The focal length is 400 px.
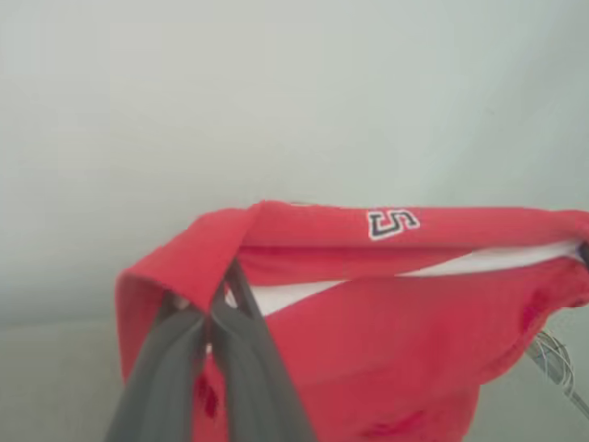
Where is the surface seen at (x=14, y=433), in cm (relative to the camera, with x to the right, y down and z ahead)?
(-17.5, 13.6, 21.8)

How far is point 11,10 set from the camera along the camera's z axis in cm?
26.0

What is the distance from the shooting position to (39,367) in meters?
0.26

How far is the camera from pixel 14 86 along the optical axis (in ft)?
0.95

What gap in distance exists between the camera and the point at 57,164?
1.149 feet

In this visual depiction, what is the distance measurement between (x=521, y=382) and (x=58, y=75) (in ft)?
2.37

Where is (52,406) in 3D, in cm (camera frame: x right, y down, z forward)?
(-16.6, 12.9, 24.4)

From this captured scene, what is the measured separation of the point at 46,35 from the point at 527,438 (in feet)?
2.21

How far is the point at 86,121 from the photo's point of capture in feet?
1.12

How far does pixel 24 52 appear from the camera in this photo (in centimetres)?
28.0

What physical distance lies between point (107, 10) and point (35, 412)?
0.31 m

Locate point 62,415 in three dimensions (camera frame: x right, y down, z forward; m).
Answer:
(-0.157, 0.135, 0.243)

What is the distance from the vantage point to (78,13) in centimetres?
28.7

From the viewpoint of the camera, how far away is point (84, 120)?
33.9 centimetres

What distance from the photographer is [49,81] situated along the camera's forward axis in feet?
0.99

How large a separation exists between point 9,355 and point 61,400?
2.10 inches
